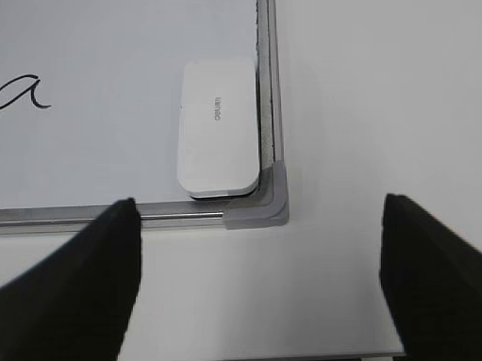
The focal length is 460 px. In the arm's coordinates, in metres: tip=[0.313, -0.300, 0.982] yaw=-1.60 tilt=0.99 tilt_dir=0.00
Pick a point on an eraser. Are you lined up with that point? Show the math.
Eraser: at (216, 124)
Spot straight below the gripper: (267, 344)
Gap right in the picture ≈ -0.035 m
Gap up in the picture ≈ 0.153 m
Picture right, in the arm's axes = (cos(yaw), sin(yaw)) = (cos(-1.60), sin(-1.60)) = (-0.029, -1.000)
Picture up, in the arm's axes = (-sin(yaw), cos(yaw)) = (1.000, -0.029)
Move = gap right · picture right + gap up · picture up = -0.035 · (-0.029, -1.000) + 0.153 · (1.000, -0.029) = (0.154, 0.031) m
Target = tip + move = (0.313, -0.300) + (0.154, 0.031) = (0.467, -0.269) m
Length of the move = √(0.154² + 0.031²) = 0.157 m
Lined up (within 0.02 m)? 0.157 ≥ 0.02, so no
